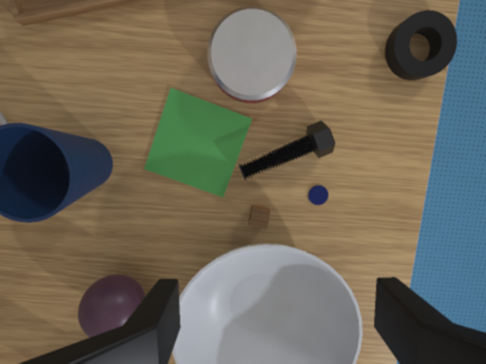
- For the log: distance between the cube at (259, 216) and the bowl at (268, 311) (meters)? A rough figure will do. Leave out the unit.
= 0.12
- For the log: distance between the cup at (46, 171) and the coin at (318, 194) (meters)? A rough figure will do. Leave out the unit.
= 0.28
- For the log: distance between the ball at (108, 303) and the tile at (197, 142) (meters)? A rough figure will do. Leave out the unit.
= 0.18
